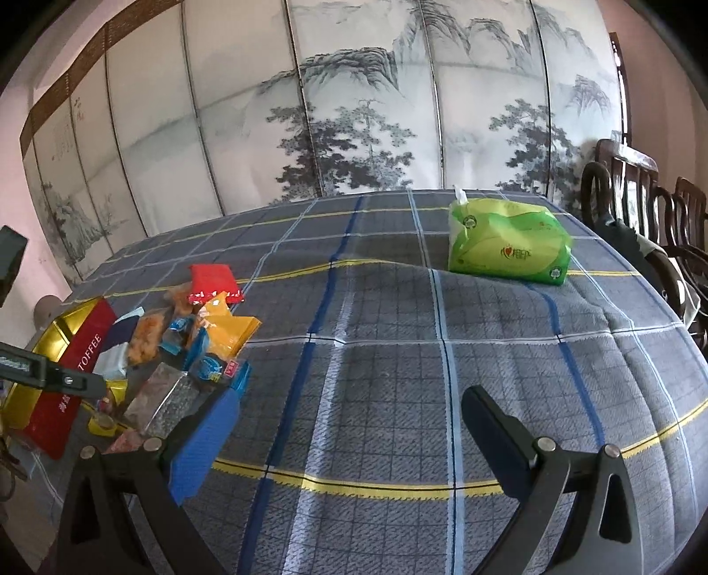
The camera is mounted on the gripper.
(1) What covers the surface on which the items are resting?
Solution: A dark grey-blue checked tablecloth
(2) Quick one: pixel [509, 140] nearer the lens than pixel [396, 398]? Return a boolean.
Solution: False
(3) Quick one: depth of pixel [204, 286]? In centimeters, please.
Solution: 28 cm
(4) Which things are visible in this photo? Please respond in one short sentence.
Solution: The photo shows a table with wrapped snacks, a red and gold box, and a green pack, along with wooden chairs, a painted folding screen and parts of a robotic gripper.
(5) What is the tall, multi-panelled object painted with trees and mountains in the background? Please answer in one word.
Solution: Screen
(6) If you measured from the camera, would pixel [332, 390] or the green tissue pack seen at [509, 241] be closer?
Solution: Pixel [332, 390]
